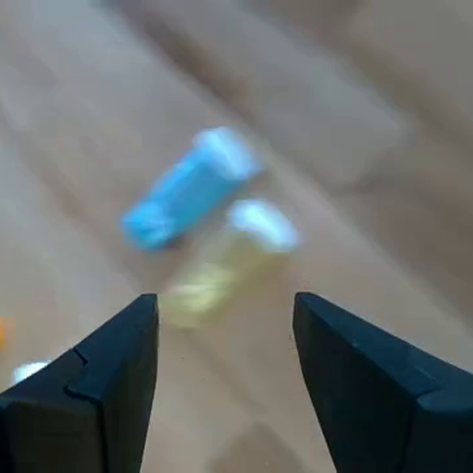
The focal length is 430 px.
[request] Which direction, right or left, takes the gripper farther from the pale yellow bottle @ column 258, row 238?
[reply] left
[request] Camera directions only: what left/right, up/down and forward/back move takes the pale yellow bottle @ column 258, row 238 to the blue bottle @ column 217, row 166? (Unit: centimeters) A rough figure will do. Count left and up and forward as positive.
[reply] [2, 3, 1]
